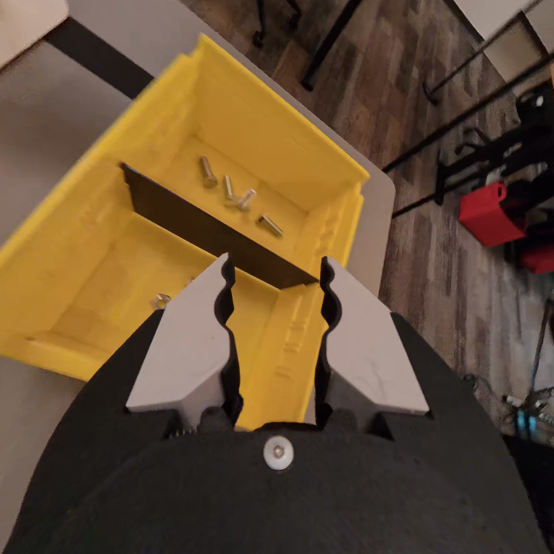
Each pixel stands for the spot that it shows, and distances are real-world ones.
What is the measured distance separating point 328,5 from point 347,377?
2.643 metres

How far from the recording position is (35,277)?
0.160m

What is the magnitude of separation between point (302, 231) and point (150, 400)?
312mm

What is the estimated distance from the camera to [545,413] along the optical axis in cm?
188.2

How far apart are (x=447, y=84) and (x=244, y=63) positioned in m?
3.192

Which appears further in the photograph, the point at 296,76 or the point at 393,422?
the point at 296,76

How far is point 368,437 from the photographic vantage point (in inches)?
2.02

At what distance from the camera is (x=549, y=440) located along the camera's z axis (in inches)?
74.16

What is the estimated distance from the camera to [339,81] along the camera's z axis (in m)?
1.678

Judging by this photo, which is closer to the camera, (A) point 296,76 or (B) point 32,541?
(B) point 32,541

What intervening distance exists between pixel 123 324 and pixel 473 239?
2571 mm

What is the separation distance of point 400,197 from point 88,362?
1914mm

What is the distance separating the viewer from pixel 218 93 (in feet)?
0.862

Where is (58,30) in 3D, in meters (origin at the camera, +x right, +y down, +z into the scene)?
(-0.231, -0.261, 0.270)

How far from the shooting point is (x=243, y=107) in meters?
0.268

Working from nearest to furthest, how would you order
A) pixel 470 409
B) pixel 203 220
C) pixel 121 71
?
pixel 470 409, pixel 203 220, pixel 121 71

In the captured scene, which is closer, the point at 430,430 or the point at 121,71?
the point at 430,430

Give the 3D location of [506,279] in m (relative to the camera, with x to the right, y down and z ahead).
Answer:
(2.035, 0.030, 2.192)

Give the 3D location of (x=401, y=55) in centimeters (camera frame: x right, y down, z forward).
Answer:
(108.1, -191.3, 219.3)

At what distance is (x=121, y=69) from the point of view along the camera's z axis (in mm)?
291

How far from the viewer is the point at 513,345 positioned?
198.7 cm

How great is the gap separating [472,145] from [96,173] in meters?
2.945

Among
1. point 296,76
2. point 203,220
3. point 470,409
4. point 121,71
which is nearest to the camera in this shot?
point 470,409
